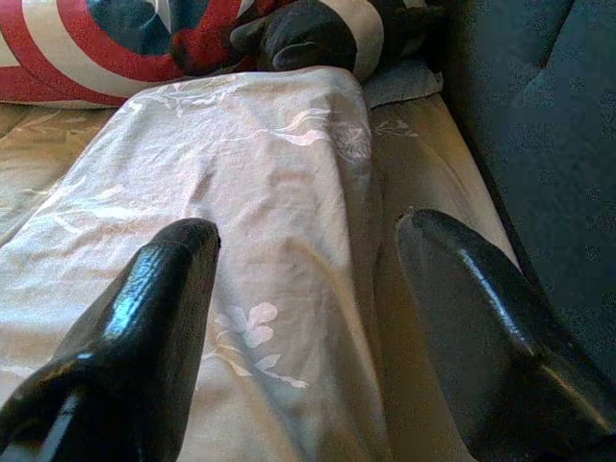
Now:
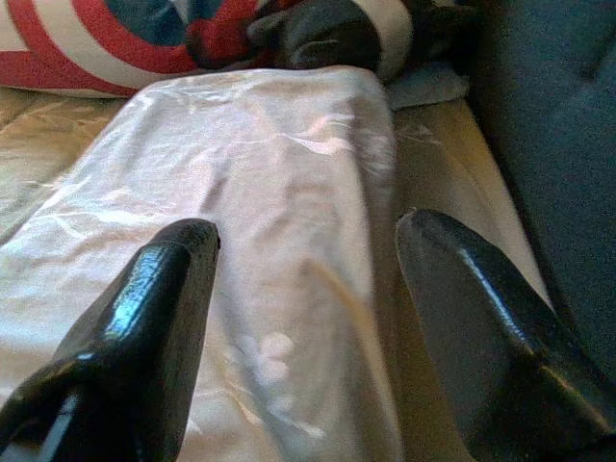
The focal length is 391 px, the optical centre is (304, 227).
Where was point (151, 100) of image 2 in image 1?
[140, 106]
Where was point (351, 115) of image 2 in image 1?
[328, 110]
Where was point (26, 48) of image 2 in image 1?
[16, 63]
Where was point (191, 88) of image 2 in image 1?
[177, 93]
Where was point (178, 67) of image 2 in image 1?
[165, 75]
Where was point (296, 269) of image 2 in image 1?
[280, 248]
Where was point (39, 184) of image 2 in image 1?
[35, 192]
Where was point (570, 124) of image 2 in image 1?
[528, 108]
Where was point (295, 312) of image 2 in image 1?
[279, 284]
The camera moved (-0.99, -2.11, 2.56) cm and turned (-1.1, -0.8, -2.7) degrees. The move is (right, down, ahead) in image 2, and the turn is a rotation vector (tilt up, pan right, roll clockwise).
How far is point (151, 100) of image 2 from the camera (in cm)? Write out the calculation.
Match in image 1: (140, 106)
Lens distortion: small
Without the rotation = (140, 106) rotated by (1.1, 0.8, 2.7) degrees = (151, 91)
Parallax in y = 91 - 100 = -9 px, too small to triangulate
Depth ~ 49.1 cm
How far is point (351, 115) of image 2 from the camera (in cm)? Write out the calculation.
Match in image 1: (328, 110)
Lens distortion: small
Without the rotation = (328, 110) rotated by (1.1, 0.8, 2.7) degrees = (339, 103)
Parallax in x = 339 - 351 = -12 px
Pixels from centre = 339 - 304 = 35 px
Depth = (focal length * move right - pixels from centre * move ahead) / parallax = (391 * (-0.99) - 35 * 2.56) / (-12) = (-387.09 - 89.6) / (-12) = -476.69 / (-12) = 39.7 cm
